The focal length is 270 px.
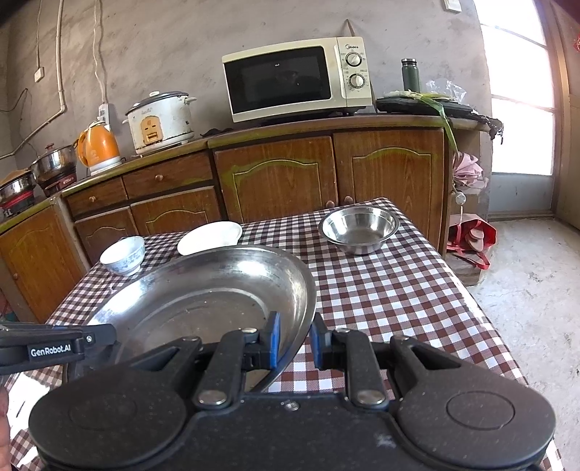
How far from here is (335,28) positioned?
916 millimetres

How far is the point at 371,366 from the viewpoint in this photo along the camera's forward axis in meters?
0.070

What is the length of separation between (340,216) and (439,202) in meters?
0.460

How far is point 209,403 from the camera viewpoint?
0.053 meters

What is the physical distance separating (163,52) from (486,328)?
1623mm

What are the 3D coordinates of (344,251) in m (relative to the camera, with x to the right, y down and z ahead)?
(0.108, -0.005, 0.540)

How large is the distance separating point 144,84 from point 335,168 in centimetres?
114.5

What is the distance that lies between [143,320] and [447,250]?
1.179 m

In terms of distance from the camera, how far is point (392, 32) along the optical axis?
0.894m

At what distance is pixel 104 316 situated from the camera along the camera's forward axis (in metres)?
0.185

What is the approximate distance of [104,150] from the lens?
0.914m

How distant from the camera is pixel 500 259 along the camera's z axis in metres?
1.097

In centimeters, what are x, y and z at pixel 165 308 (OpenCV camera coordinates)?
(-10.5, 4.6, 20.4)

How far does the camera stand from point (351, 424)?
1.89 inches

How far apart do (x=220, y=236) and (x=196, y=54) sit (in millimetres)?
1049

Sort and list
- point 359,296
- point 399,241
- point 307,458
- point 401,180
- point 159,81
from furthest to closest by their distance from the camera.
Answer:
point 159,81
point 401,180
point 399,241
point 359,296
point 307,458

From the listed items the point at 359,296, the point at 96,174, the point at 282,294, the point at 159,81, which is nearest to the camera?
the point at 282,294

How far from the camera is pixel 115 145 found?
3.181ft

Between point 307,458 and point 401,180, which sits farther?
point 401,180

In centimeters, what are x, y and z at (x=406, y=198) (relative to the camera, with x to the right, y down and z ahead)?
(38.2, -18.5, 82.2)

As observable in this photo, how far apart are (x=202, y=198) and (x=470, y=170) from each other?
3.415 ft

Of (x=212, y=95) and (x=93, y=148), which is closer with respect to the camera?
(x=93, y=148)

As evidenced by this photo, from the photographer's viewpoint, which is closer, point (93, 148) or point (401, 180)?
point (401, 180)
